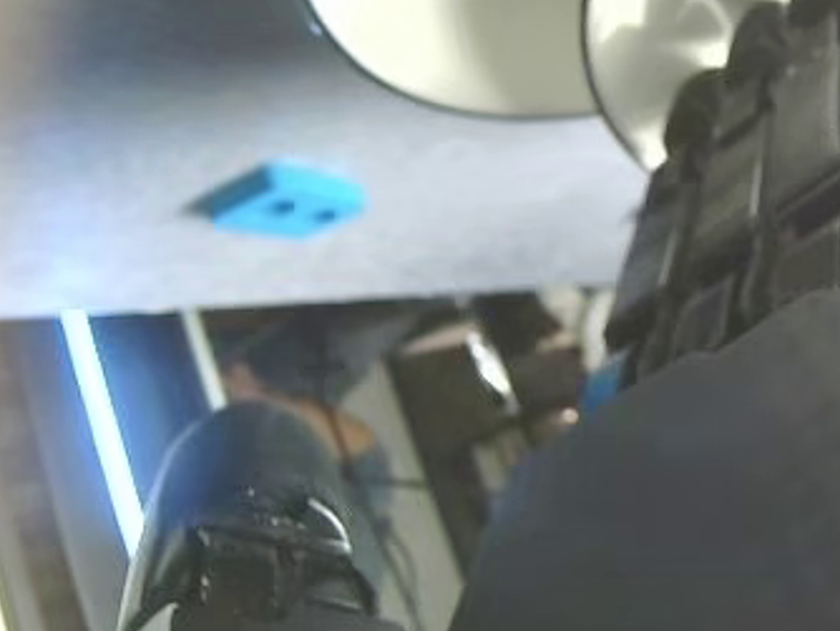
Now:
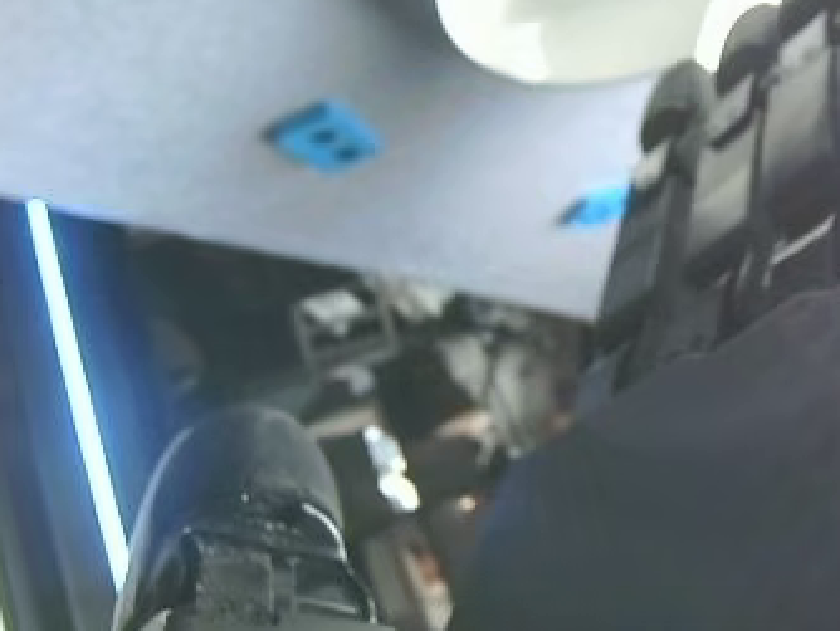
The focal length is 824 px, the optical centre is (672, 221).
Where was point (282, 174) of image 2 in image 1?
[243, 243]
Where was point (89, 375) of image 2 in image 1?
[118, 401]
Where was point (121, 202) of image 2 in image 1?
[33, 302]
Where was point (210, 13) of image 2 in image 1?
[24, 102]
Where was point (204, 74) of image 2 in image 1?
[66, 167]
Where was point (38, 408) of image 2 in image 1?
[60, 447]
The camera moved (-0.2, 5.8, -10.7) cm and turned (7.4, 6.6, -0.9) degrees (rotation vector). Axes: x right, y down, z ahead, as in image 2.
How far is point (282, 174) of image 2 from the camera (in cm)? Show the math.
In image 1: (243, 243)
Lens distortion: small
Without the rotation = (243, 243) rotated by (-7.4, -6.6, 0.9) degrees = (107, 348)
Shift in x = 107 - 282 = -175 px
Pixels from centre = 107 - 672 = -565 px
Depth = (focal length × move right - pixels from centre × move ahead) / shift = (824 × (-0.2) - (-565) × (-10.7)) / (-175) = (-164.8 - 6045.5) / (-175) = -6210.3 / (-175) = 35.5 cm
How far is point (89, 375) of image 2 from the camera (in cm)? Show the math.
In image 1: (118, 401)
Lens distortion: small
Without the rotation = (118, 401) rotated by (-7.4, -6.6, 0.9) degrees = (-63, 529)
Shift in y = 529 - 375 = 154 px
Pixels from centre = 529 - 221 = 308 px
Depth = (focal length × move down - pixels from centre × move ahead) / shift = (824 × 5.8 - 308 × (-10.7)) / 154 = (4779.2 - (-3295.6)) / 154 = 8074.8 / 154 = 52.4 cm
